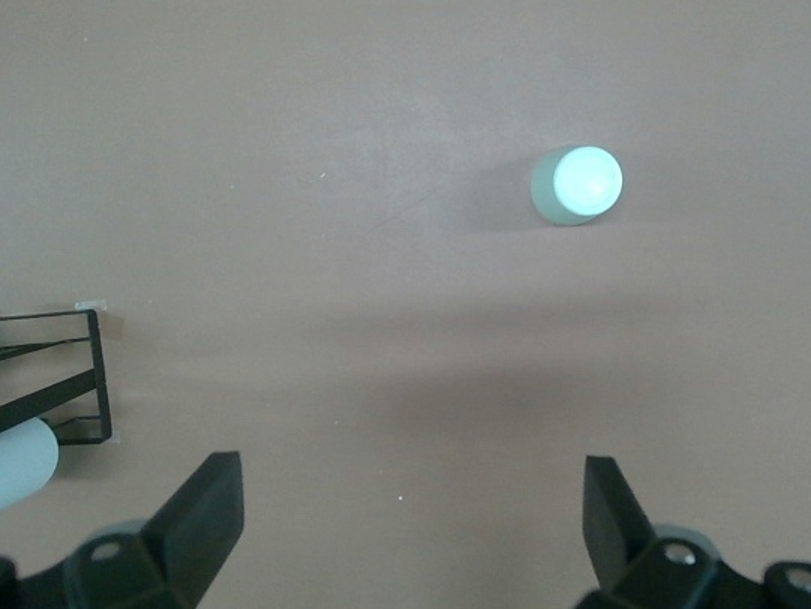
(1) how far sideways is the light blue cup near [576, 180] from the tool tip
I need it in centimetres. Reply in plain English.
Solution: The lateral shift required before the jaws line up with the light blue cup near [576, 180] is 10.9cm to the right.
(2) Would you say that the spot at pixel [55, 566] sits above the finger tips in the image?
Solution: No.
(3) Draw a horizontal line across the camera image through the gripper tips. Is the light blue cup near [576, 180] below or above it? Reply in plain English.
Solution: The light blue cup near [576, 180] appears above the gripper tips in the camera image.
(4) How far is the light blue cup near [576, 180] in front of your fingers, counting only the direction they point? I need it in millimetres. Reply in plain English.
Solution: The axial distance from the jaws to the light blue cup near [576, 180] is 316mm.
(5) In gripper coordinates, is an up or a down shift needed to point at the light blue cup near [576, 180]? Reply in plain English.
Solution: In the gripper's own frame, pointing straight at the light blue cup near [576, 180] requires the gripper to move up.
